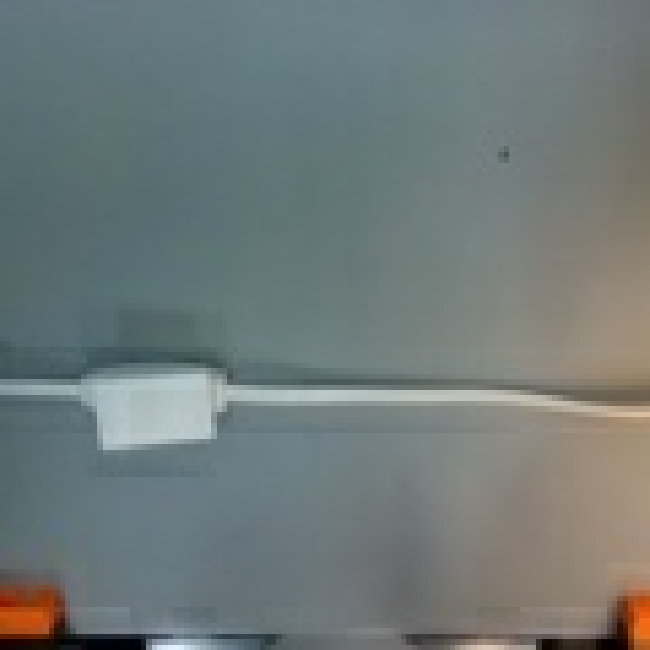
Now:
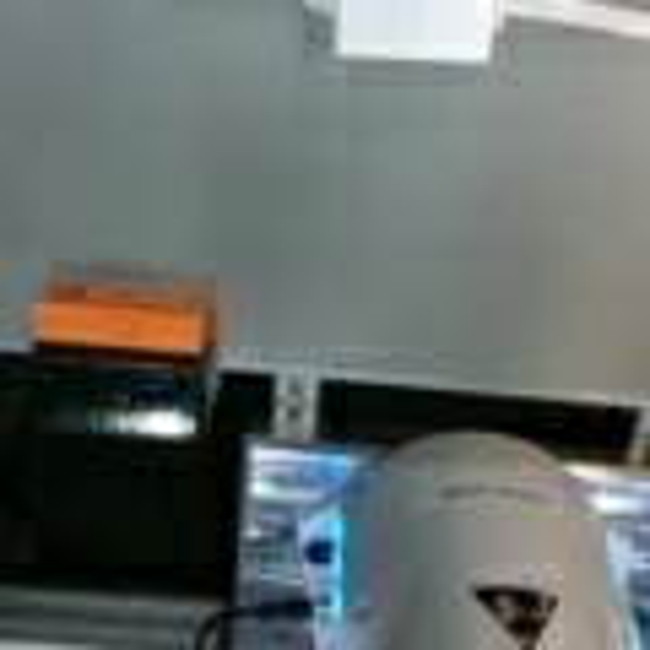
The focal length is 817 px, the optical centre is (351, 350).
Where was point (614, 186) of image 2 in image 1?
[340, 490]
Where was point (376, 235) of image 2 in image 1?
[175, 536]
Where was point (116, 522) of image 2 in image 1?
out of view
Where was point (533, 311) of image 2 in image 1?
[303, 577]
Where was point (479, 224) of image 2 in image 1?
[249, 523]
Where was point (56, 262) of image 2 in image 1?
out of view
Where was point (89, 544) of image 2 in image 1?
out of view
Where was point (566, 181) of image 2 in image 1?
[305, 490]
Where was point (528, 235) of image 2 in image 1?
[286, 527]
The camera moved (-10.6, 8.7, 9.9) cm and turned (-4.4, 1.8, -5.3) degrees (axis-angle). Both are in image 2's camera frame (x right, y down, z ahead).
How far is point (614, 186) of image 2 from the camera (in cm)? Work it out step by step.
Match in image 1: (340, 490)
Lens distortion: small
With the camera's turn undone = (340, 490) rotated by (4.4, -1.8, 5.3) degrees = (305, 424)
Disparity in x = 305 - 614 = -309 px
Pixels from centre = 305 - 351 = -46 px
Depth = (focal length · move right - pixels from centre · move ahead) / disparity = (817 · (-10.6) - (-46) · 9.9) / (-309) = (-8660.2 - (-455.4)) / (-309) = -8204.8 / (-309) = 26.6 cm
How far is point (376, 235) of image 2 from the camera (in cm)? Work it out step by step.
Match in image 1: (175, 536)
Lens distortion: small
With the camera's turn undone = (175, 536) rotated by (4.4, -1.8, 5.3) degrees = (137, 454)
Disparity in x = 137 - 376 = -239 px
Pixels from centre = 137 - 351 = -214 px
Depth = (focal length · move right - pixels from centre · move ahead) / disparity = (817 · (-10.6) - (-214) · 9.9) / (-239) = (-8660.2 - (-2118.6)) / (-239) = -6541.6 / (-239) = 27.4 cm
